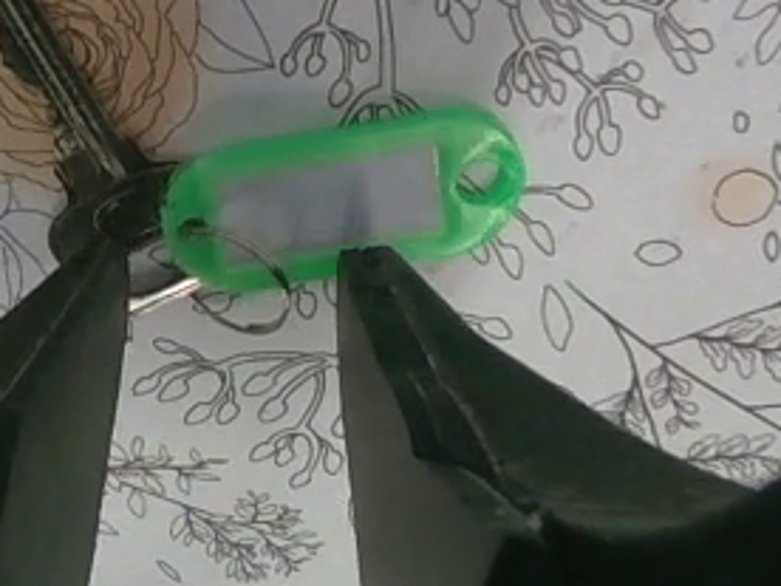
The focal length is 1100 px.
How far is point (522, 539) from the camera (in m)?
0.055
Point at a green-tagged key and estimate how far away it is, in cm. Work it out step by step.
Pixel: (425, 182)
Opposite edges: (166, 231), (526, 168)
Span in the image = sqrt((526 - 166)**2 + (231 - 168)**2) = 365 px
Actual span ~ 4.9 cm
Distance from the camera = focal length * actual span / span in the image = 1100 * 4.9 / 365 = 14.8 cm
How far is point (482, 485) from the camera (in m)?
0.072
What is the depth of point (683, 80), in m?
0.144
